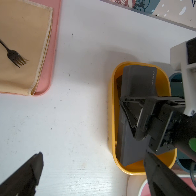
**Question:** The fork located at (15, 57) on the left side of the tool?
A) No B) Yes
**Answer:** B)

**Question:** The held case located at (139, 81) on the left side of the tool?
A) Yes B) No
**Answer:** B)

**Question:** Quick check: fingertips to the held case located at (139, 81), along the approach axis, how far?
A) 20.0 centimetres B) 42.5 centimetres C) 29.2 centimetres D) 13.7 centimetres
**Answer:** D)

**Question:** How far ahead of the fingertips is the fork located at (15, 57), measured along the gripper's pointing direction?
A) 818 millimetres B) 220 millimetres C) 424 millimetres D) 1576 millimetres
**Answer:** B)

